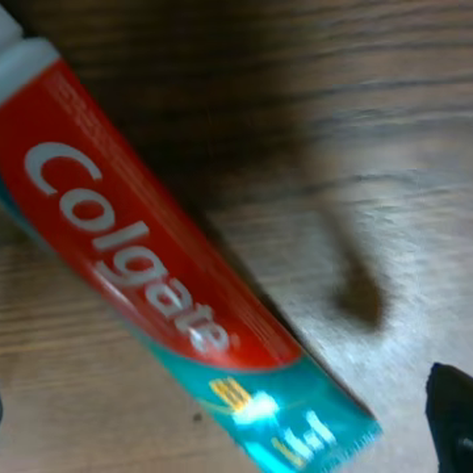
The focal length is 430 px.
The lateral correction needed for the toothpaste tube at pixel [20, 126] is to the left.
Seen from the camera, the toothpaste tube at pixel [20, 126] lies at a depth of 61 millimeters.
